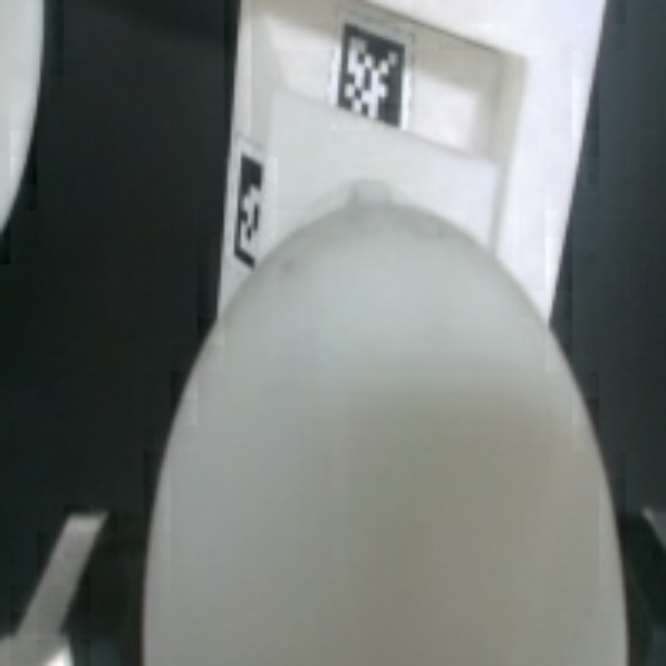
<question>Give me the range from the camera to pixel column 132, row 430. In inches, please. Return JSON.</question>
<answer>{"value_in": 8.0}</answer>
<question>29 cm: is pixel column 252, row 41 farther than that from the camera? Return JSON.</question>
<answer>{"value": false}</answer>
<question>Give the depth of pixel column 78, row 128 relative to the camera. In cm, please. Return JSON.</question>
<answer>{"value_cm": 18.5}</answer>
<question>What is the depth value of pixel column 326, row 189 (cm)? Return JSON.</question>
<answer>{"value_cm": 13.1}</answer>
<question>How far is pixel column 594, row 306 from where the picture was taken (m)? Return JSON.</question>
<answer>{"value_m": 0.201}</answer>
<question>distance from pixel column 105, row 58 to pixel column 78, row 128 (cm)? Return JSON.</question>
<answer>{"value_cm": 1.7}</answer>
